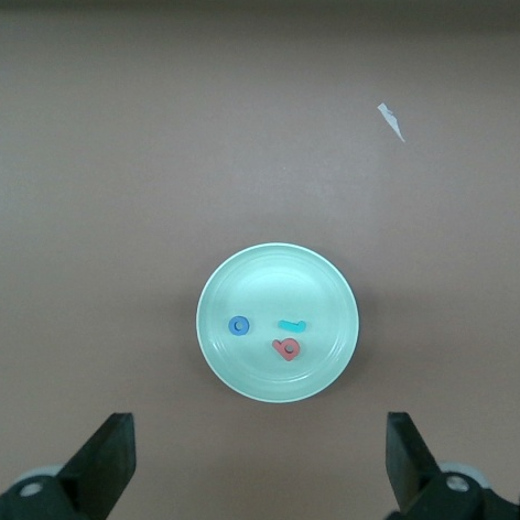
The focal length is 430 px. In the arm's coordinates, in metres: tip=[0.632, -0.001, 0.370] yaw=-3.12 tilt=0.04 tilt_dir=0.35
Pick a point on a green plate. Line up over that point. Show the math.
Green plate: pixel (269, 283)
Where the gripper would land: (293, 279)
Gap right in the picture ≈ -0.030 m
Gap up in the picture ≈ -0.005 m
Picture right, in the arm's axes = (cos(yaw), sin(yaw)) = (cos(-3.12), sin(-3.12)) = (-1.000, -0.022)
Picture up, in the arm's axes = (-sin(yaw), cos(yaw)) = (0.022, -1.000)
Move = gap right × picture right + gap up × picture up = -0.030 × (-1.000, -0.022) + (-0.005) × (0.022, -1.000) = (0.030, 0.006) m
Goal = tip + move = (0.632, -0.001) + (0.030, 0.006) = (0.662, 0.005) m
Distance to move = √(0.030² + 0.006²) = 0.031 m
Already lined up (within 0.02 m)? 0.031 ≥ 0.02, so no
